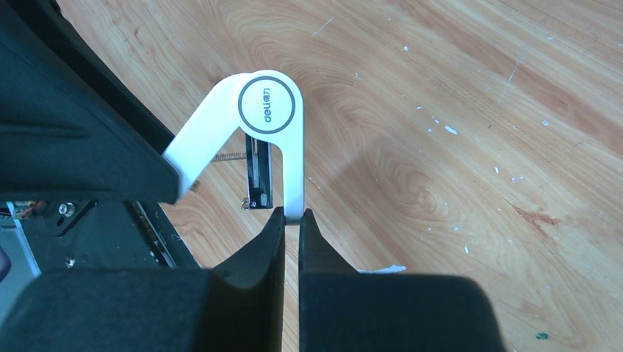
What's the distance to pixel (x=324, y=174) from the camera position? 238 millimeters
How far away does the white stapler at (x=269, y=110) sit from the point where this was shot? 118 millimeters
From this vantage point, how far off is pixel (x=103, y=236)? 298 millimeters
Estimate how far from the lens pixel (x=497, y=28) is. 213 millimeters
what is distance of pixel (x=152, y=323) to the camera 31 millimeters
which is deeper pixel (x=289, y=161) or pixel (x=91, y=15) pixel (x=91, y=15)
